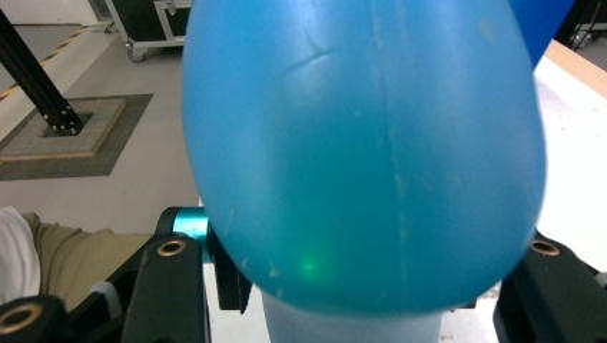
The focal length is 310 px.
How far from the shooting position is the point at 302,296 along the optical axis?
0.180 feet

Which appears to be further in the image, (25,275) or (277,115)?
(25,275)

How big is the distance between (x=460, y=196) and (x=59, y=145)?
59.48 inches

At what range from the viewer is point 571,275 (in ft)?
0.204

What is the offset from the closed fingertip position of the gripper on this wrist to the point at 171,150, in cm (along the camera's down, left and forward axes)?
(-8.6, 52.3, 109.8)

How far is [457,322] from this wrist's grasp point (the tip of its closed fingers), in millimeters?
175

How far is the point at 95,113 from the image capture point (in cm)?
134.8

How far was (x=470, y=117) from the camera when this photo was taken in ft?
0.160

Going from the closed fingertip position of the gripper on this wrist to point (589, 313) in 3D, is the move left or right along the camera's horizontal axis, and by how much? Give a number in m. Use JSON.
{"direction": "right", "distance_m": 0.040}

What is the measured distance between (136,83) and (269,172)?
5.846 feet

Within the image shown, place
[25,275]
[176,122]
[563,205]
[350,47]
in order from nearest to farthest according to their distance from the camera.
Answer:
[350,47] → [563,205] → [25,275] → [176,122]

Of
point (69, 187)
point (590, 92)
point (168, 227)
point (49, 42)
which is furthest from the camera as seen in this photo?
point (49, 42)

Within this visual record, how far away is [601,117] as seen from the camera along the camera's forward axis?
0.373m

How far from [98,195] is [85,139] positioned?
0.313 m

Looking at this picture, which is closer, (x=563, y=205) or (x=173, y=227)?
(x=173, y=227)

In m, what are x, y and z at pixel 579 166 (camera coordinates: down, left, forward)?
(-0.005, -0.285, 0.319)

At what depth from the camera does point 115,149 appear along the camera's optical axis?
122.2 centimetres

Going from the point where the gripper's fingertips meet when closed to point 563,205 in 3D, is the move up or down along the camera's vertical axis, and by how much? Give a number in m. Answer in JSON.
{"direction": "down", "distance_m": 0.025}

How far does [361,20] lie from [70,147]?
1456 mm

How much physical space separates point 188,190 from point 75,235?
66.3 centimetres

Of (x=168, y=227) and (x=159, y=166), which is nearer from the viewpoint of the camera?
(x=168, y=227)

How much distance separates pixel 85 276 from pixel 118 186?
824 mm

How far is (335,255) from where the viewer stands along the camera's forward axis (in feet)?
0.168

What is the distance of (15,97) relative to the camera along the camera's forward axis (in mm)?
1451

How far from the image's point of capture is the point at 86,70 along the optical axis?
1667 mm

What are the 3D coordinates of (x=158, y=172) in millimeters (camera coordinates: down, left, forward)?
(4, 527, 1129)

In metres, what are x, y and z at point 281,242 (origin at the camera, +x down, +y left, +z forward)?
(0.012, 0.004, 0.053)
